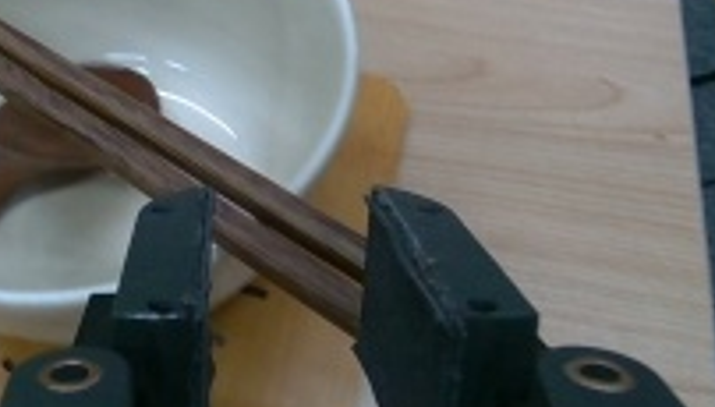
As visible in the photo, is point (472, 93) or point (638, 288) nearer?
point (638, 288)

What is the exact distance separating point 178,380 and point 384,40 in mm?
201

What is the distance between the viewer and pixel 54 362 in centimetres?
6.9

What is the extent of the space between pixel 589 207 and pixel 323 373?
9.3 centimetres

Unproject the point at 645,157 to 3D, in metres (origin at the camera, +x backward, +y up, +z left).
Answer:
(-0.246, 0.014, -0.084)

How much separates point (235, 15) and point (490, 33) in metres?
0.10

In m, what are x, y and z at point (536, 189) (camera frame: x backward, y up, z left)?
(-0.235, 0.004, -0.050)

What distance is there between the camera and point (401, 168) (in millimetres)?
233

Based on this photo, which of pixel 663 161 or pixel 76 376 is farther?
pixel 663 161

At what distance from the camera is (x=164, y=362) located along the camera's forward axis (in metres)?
0.07

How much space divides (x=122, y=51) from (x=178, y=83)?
0.063 ft

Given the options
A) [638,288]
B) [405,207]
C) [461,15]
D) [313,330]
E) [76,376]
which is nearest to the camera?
[76,376]

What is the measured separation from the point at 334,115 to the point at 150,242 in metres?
0.07

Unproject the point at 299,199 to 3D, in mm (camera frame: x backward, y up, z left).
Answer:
(-119, 1, 9)

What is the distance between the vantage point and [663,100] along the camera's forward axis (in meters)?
0.26

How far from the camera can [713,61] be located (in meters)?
1.14

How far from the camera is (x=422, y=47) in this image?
261mm

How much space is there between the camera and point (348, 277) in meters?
0.11

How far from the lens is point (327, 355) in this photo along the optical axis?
19.6cm

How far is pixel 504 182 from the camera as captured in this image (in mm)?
235

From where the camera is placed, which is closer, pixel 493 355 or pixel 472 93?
pixel 493 355

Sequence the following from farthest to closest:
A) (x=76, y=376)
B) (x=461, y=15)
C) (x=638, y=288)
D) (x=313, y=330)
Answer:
(x=461, y=15)
(x=638, y=288)
(x=313, y=330)
(x=76, y=376)

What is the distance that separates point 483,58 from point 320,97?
104mm
